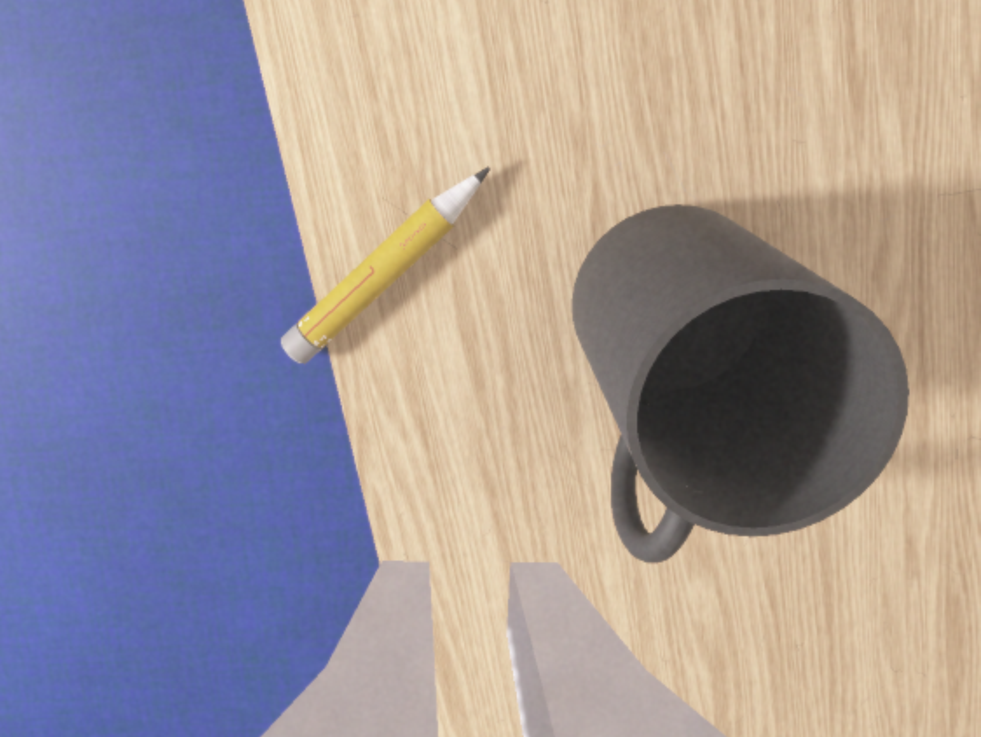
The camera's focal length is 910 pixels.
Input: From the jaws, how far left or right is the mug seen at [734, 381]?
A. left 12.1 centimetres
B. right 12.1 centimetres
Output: B
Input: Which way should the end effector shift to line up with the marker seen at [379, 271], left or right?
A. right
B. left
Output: B
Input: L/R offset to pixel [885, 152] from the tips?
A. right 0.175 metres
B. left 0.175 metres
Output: A
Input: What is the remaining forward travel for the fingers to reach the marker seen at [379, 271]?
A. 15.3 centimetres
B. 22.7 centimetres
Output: B
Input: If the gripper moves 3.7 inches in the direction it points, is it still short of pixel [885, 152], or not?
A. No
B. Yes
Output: B
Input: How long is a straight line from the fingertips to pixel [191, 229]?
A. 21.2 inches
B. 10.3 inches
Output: B
